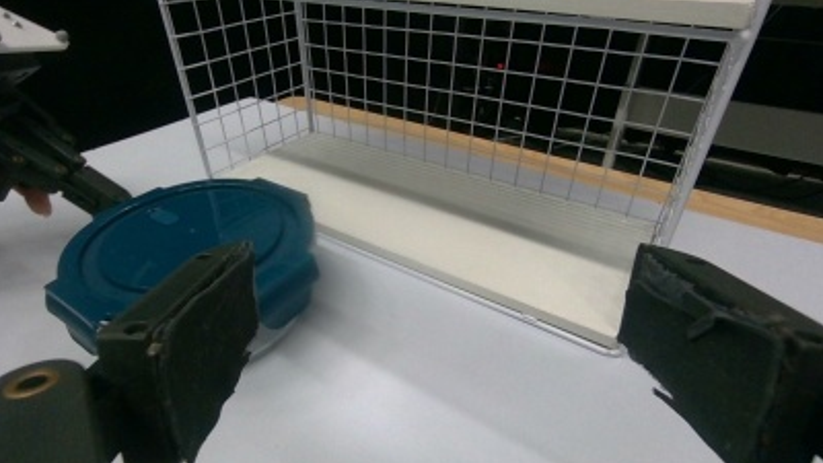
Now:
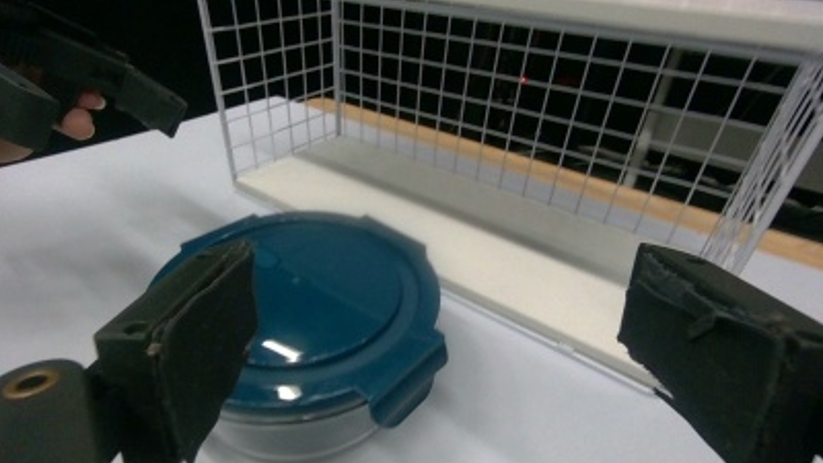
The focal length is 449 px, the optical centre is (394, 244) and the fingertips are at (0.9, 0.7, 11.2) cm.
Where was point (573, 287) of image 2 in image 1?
[536, 261]
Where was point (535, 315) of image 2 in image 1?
[502, 291]
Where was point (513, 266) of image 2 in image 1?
[479, 245]
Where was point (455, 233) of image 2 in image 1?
[425, 218]
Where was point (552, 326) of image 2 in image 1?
[518, 299]
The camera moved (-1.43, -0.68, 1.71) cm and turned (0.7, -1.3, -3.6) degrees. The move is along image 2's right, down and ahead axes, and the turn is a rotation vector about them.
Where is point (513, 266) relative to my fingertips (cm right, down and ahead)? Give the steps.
In image 1: (479, 245)
Lens distortion: small
With the camera's turn undone = (479, 245) rotated by (-0.7, 1.3, 3.6) degrees = (489, 256)
Disparity in x = 489 - 513 = -24 px
Pixels from centre = 489 - 394 = 95 px
Depth = (focal length * move right - pixels from centre * move ahead) / disparity = (449 * (-1.43) - 95 * 1.71) / (-24) = (-642.07 - 162.45) / (-24) = -804.52 / (-24) = 33.5 cm
Right of the camera = (x - centre x) * depth / focal length = (513 - 394) * 33.5 / 449 = 8.9 cm
Down from the camera = (y - centre y) * depth / focal length = (266 - 244) * 33.5 / 449 = 1.6 cm
Offset = (right, down, depth) - fingertips = (8.9, 1.6, 33.5) - (0.9, 0.7, 11.2) = (8.0, 0.9, 22.3) cm
Is that point where the fingertips would close? no
